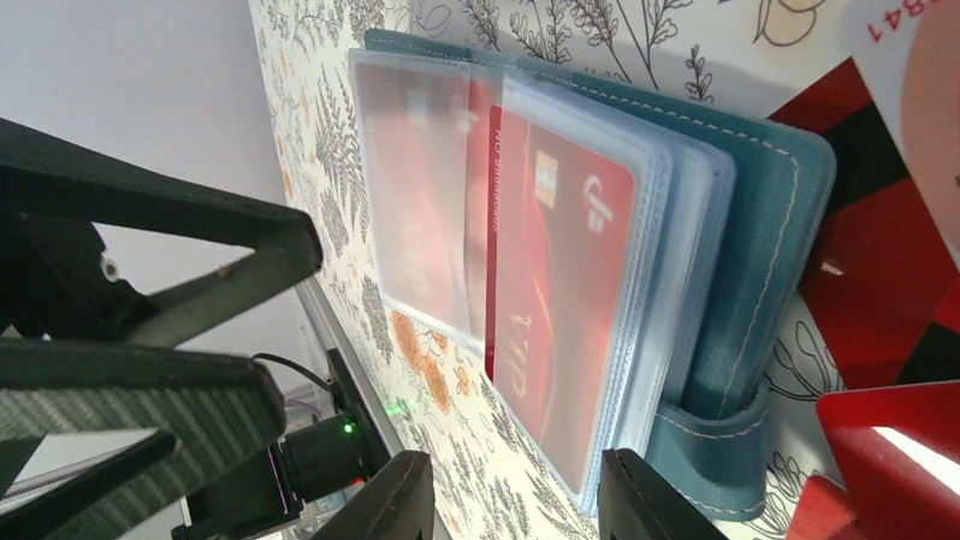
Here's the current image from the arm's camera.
Q: Is the card holder near 706,444 to the left of the fingers?
A: No
Q: Ignoring horizontal offset, is the card holder near 706,444 down or up from the red credit card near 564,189 in the frame?
A: down
Q: would the gripper's fingertips end up beyond the red credit card after going 0.05 m forward?
A: Yes
